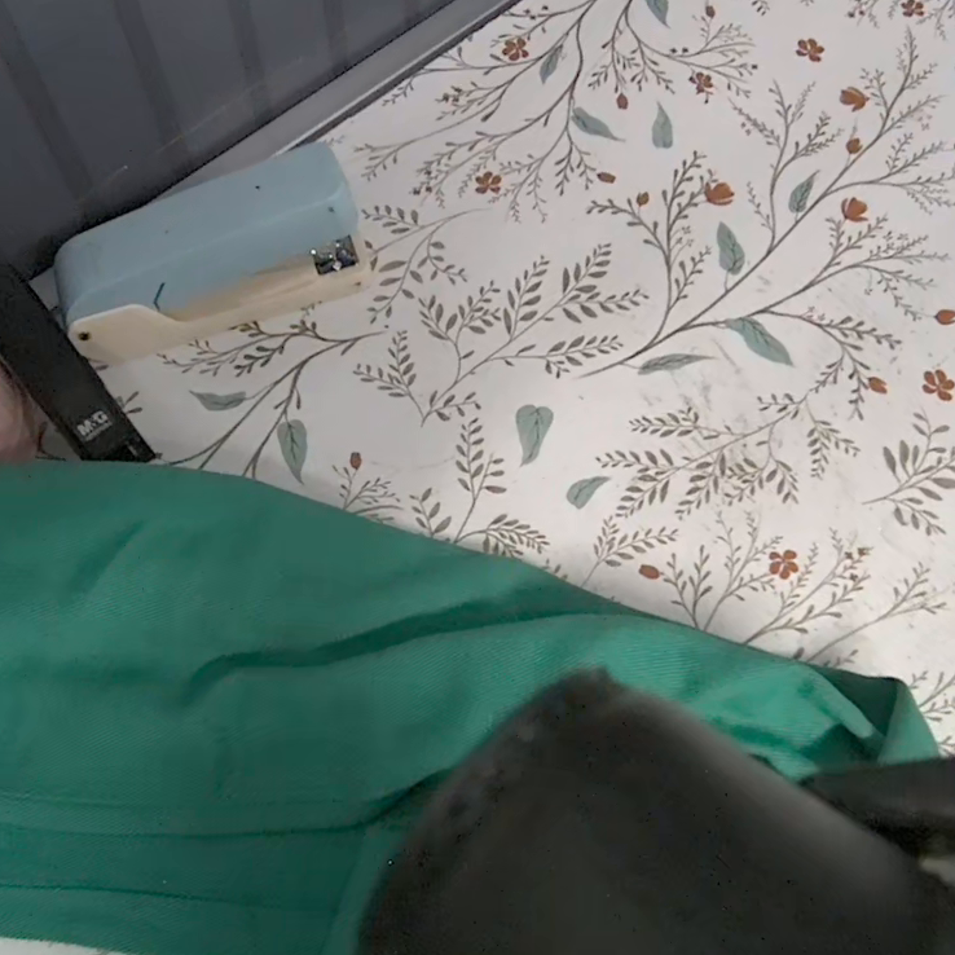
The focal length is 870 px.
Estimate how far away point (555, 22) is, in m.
0.519
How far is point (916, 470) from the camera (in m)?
0.430
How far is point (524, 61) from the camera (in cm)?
50.9
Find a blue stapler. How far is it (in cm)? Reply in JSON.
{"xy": [240, 249], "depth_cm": 40.5}
